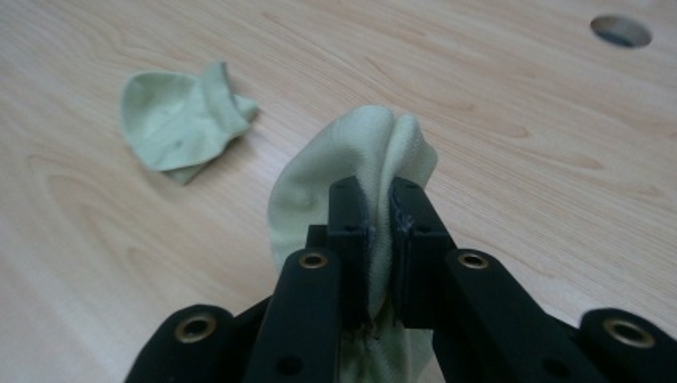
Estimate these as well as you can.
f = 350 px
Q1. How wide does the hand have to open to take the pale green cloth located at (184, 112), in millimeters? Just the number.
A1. 81

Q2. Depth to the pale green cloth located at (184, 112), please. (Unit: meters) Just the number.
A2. 0.25

